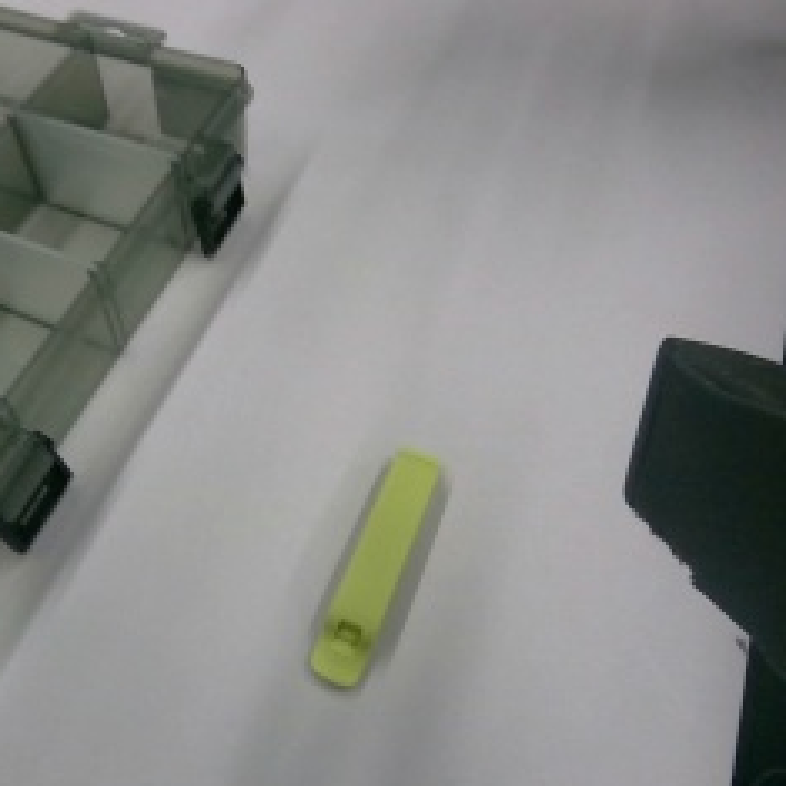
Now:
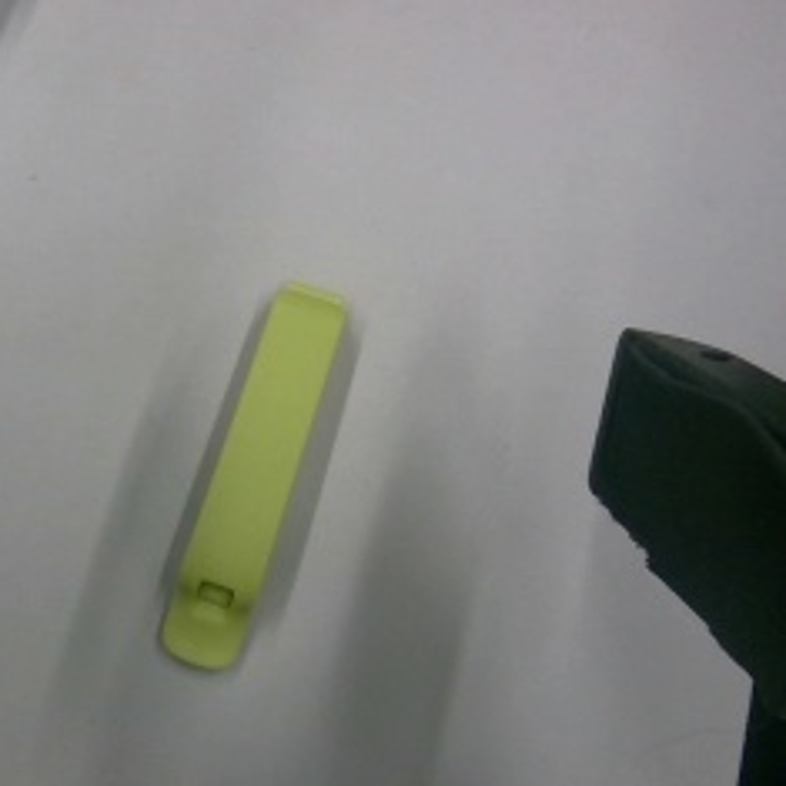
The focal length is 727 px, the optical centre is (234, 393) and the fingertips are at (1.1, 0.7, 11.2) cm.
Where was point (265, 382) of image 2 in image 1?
[387, 503]
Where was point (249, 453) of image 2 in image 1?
[375, 543]
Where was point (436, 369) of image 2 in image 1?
[502, 511]
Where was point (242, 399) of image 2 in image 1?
[371, 516]
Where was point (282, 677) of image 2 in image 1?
[389, 700]
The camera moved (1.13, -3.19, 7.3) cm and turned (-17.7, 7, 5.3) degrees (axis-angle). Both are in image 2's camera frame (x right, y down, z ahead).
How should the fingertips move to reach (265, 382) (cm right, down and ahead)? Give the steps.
In image 1: (387, 503)
Lens distortion: small
Without the rotation = (387, 503) rotated by (17.7, -7, -5.3) degrees = (295, 266)
Shift in y = 266 - 382 = -116 px
Pixels from centre = 266 - 393 = -127 px
Depth = (focal length * move down - pixels from centre * move ahead) / shift = (727 * (-3.19) - (-127) * 7.3) / (-116) = (-2319.13 - (-927.1)) / (-116) = -1392.03 / (-116) = 12.0 cm
Right of the camera = (x - centre x) * depth / focal length = (265 - 234) * 12.0 / 727 = 0.5 cm
Down from the camera = (y - centre y) * depth / focal length = (382 - 393) * 12.0 / 727 = -0.2 cm
From the fingertips = (right, down, depth) - fingertips = (0.5, -0.2, 12.0) - (1.1, 0.7, 11.2) = (-0.6, -0.9, 0.8) cm
Would the fingertips close on that exact spot? maybe
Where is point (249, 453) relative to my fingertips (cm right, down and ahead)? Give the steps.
In image 1: (375, 543)
Lens distortion: small
Without the rotation = (375, 543) rotated by (17.7, -7, -5.3) degrees = (285, 306)
Shift in y = 306 - 453 = -147 px
Pixels from centre = 306 - 393 = -87 px
Depth = (focal length * move down - pixels from centre * move ahead) / shift = (727 * (-3.19) - (-87) * 7.3) / (-147) = (-2319.13 - (-635.1)) / (-147) = -1684.03 / (-147) = 11.5 cm
Right of the camera = (x - centre x) * depth / focal length = (249 - 234) * 11.5 / 727 = 0.2 cm
Down from the camera = (y - centre y) * depth / focal length = (453 - 393) * 11.5 / 727 = 0.9 cm
From the fingertips = (right, down, depth) - fingertips = (0.2, 0.9, 11.5) - (1.1, 0.7, 11.2) = (-0.9, 0.2, 0.3) cm
Would the fingertips close on that exact spot? yes
